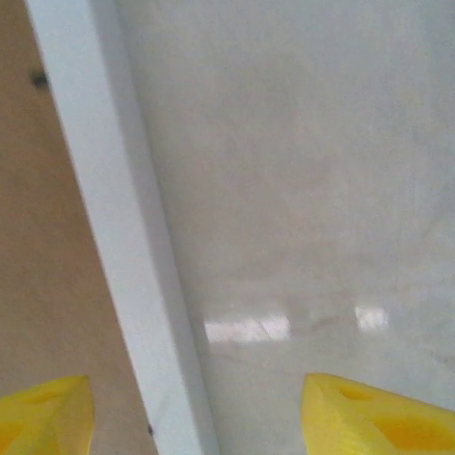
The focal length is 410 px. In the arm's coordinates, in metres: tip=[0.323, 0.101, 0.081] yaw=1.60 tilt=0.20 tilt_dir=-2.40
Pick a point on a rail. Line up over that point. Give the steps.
Rail: pixel (126, 252)
Going straight down, the gripper lands at: (216, 278)
Offset right in the picture ≈ -0.032 m
Offset up in the picture ≈ 0.015 m
Picture right, in the arm's axes = (cos(yaw), sin(yaw)) = (cos(1.60), sin(1.60)) = (-0.029, 1.000)
Picture up, in the arm's axes = (-sin(yaw), cos(yaw)) = (-1.000, -0.029)
Move = offset right × picture right + offset up × picture up = -0.032 × (-0.029, 1.000) + 0.015 × (-1.000, -0.029) = (-0.014, -0.032) m
New position = tip + move = (0.323, 0.101) + (-0.014, -0.032) = (0.309, 0.069) m
Length of the move = √((-0.014)² + (-0.032)²) = 0.035 m
Lined up before the move (within 0.02 m)? 0.035 ≥ 0.02, so no
